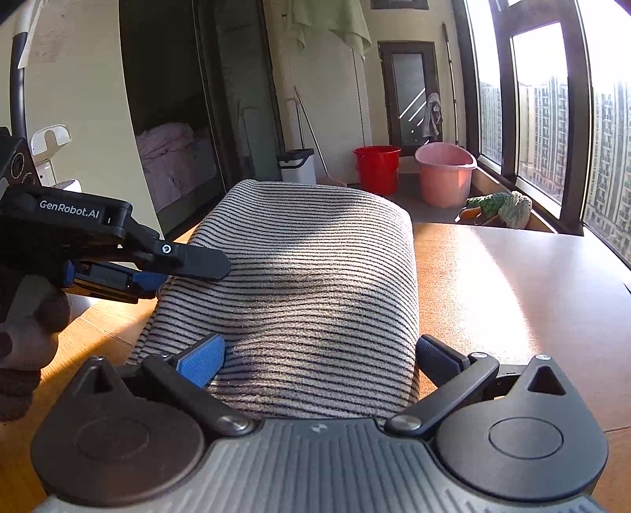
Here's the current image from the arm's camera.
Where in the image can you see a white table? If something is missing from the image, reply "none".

none

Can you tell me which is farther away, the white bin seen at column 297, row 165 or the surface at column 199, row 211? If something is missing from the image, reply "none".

the surface at column 199, row 211

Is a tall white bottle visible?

no

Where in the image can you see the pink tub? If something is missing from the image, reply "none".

column 446, row 178

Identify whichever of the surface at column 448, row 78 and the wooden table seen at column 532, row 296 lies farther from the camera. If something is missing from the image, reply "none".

the surface at column 448, row 78

